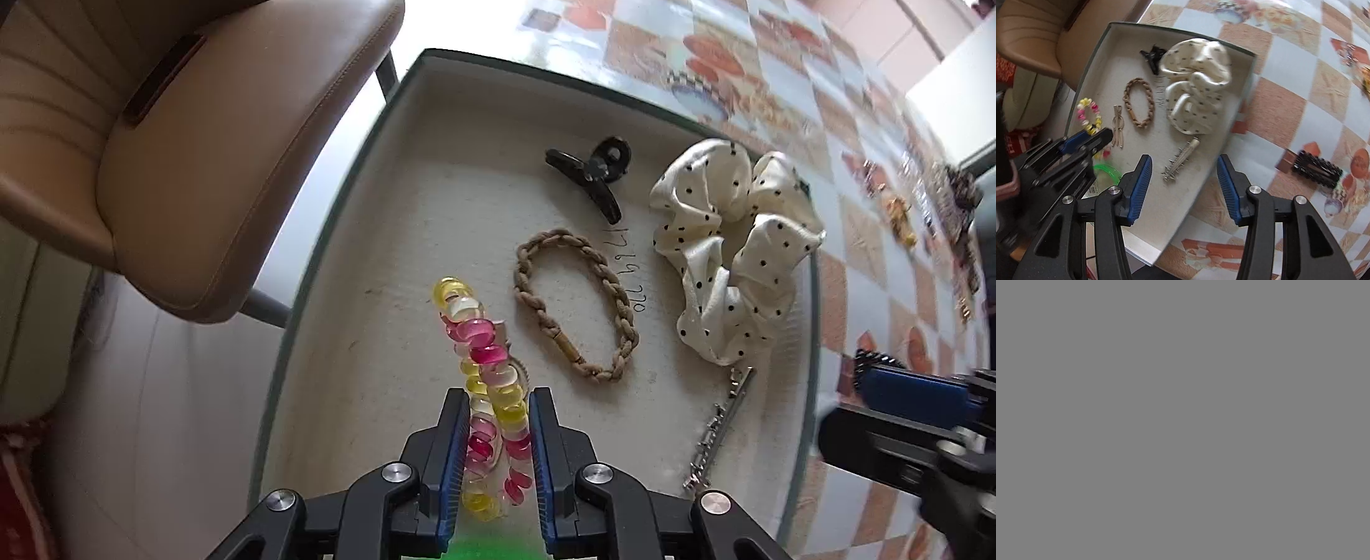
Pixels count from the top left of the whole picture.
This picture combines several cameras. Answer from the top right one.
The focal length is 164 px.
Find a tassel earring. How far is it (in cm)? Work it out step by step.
Location: (1117, 127)
Opposite edges: (1117, 147), (1119, 105)
Size in pixels = sqrt((1119 - 1117)^2 + (147 - 105)^2) = 42 px
Real size: about 5.7 cm
Distance from the camera = focal length * real size / size in pixels = 164 * 5.7 / 42 = 22.3 cm
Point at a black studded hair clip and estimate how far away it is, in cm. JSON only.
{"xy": [1317, 169], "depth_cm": 13.7}
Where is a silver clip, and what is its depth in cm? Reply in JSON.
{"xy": [1181, 159], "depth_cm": 18.4}
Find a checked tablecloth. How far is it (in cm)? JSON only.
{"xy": [1281, 101], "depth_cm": 16.2}
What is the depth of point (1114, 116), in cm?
21.6
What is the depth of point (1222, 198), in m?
0.17
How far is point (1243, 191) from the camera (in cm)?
7.6
